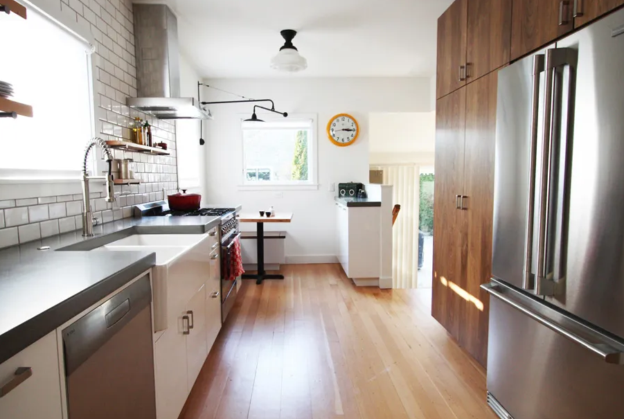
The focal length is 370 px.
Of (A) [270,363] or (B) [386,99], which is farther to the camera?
(B) [386,99]

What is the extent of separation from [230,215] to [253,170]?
7.36 feet

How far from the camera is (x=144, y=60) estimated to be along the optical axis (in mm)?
3036

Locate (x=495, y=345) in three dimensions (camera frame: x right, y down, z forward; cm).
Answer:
(95, 70, 193)

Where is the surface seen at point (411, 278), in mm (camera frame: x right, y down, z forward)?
(1703, 1188, 6363)

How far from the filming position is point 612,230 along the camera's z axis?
1.25 meters

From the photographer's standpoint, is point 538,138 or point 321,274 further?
point 321,274

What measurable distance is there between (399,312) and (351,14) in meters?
2.70

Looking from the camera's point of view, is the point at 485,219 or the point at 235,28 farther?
the point at 235,28

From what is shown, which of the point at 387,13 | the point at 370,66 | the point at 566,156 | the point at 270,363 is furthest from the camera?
the point at 370,66

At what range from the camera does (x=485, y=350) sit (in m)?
2.18

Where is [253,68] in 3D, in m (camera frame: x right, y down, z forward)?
(-0.75, -1.81, 4.82)

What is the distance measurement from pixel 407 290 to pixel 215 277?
2372mm

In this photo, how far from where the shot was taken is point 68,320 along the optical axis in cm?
93

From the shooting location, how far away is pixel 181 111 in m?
3.18

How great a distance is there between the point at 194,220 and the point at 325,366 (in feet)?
4.36

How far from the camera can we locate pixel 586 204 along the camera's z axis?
1354 millimetres

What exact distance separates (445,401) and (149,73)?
3.16 m

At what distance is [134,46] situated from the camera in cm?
302

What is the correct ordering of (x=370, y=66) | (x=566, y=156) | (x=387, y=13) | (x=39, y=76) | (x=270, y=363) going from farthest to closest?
1. (x=370, y=66)
2. (x=387, y=13)
3. (x=270, y=363)
4. (x=39, y=76)
5. (x=566, y=156)

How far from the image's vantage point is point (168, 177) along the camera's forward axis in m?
3.76

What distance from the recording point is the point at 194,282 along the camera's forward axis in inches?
80.3

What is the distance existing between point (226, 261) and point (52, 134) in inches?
58.9
